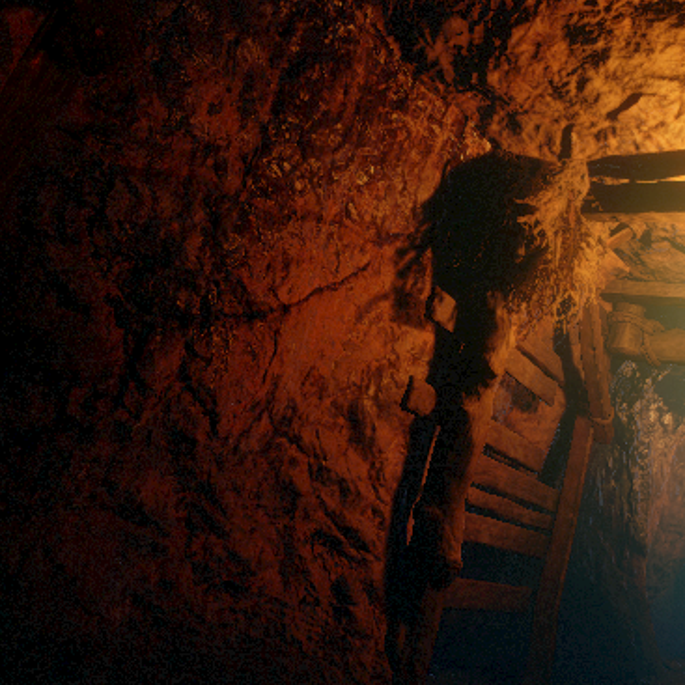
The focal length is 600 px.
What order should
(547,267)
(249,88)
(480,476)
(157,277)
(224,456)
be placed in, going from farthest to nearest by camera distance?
1. (480,476)
2. (547,267)
3. (224,456)
4. (249,88)
5. (157,277)

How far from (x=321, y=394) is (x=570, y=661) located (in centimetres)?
640

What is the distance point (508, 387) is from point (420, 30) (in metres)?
3.57

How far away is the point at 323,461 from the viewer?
4.28 m

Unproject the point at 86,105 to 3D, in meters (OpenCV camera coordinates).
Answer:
(-1.17, -1.09, 2.60)

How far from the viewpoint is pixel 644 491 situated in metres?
10.6

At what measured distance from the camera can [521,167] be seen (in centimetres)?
481

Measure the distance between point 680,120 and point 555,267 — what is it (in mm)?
1324

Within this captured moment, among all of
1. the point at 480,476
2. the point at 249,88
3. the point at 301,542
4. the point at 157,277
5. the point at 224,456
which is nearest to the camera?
the point at 157,277

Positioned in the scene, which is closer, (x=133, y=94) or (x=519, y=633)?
(x=133, y=94)

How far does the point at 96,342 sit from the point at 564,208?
356 cm

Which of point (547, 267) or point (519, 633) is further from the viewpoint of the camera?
point (519, 633)

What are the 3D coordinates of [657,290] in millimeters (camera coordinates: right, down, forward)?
(3251, -570, 6180)

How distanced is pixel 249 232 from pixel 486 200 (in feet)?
7.48

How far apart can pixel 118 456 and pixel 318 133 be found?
2.25m

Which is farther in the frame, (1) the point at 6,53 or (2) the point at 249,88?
(2) the point at 249,88

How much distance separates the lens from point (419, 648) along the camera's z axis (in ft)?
14.1

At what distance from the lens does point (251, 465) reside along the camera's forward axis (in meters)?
3.90

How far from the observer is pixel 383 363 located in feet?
14.8

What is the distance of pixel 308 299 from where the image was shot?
3.92m

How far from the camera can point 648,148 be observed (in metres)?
4.39

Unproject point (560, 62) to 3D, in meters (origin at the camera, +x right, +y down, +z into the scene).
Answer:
(1.43, -1.85, 3.74)

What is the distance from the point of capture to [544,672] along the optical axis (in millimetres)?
6255
